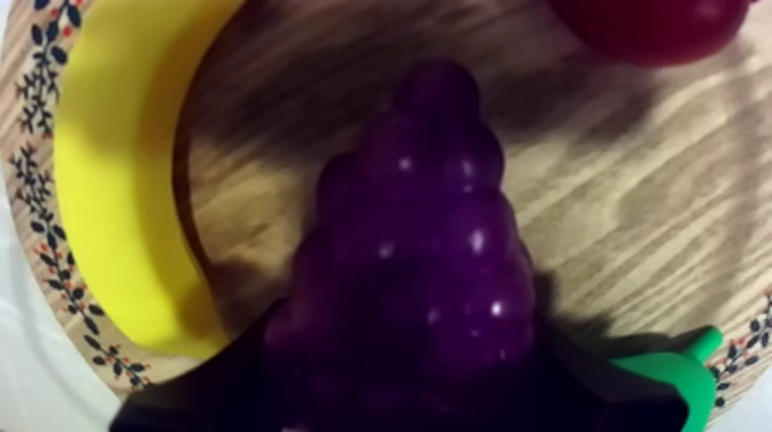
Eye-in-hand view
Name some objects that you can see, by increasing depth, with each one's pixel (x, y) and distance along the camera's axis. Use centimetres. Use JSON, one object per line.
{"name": "yellow toy banana", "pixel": [130, 70], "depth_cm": 8.0}
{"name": "green toy pepper", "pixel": [686, 371], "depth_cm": 12.1}
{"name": "round wooden plate", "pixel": [640, 199], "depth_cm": 12.1}

